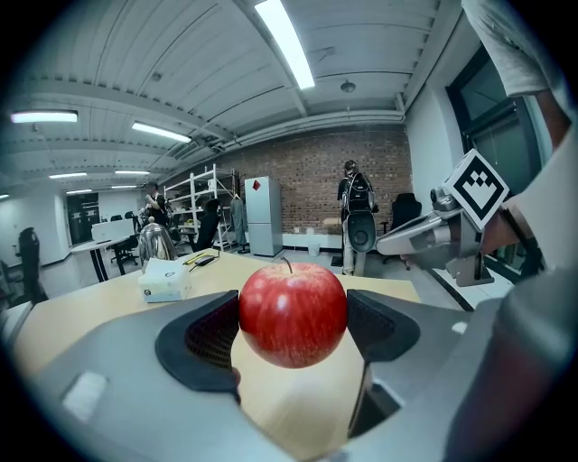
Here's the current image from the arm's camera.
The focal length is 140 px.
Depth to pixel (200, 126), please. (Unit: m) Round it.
2.0
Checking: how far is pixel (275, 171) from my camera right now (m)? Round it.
2.9
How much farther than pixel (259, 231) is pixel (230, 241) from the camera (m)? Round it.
0.5
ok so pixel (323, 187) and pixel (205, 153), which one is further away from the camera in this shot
pixel (205, 153)
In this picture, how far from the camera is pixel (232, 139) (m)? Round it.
2.9
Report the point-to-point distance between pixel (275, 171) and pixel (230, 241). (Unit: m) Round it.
1.9
